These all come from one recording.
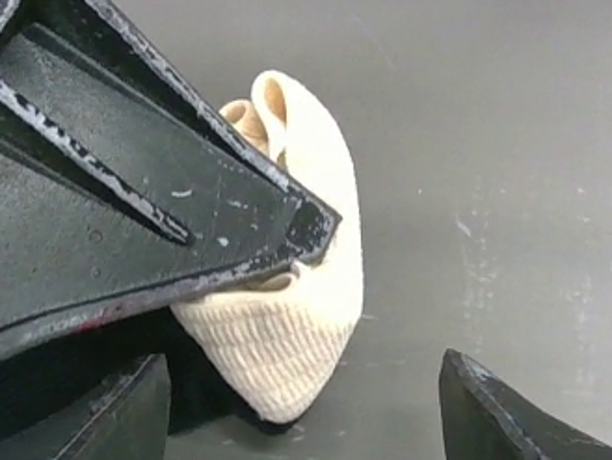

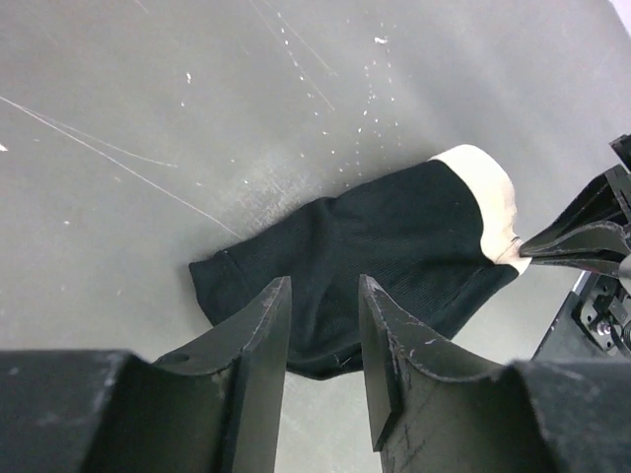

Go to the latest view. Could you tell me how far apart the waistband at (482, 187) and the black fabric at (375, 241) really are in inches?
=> 3.7
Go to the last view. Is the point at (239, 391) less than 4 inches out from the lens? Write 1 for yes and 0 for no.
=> 1
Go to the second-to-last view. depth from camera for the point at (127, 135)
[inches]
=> 5.2
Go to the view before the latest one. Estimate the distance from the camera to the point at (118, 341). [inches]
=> 7.3
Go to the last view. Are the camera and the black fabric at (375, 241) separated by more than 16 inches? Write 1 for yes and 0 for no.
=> 0
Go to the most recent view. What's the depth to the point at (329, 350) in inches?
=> 10.2
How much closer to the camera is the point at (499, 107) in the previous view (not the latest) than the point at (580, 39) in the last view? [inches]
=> 9.4
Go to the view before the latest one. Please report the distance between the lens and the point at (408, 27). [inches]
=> 8.0
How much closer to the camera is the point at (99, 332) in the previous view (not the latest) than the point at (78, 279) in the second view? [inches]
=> 1.3
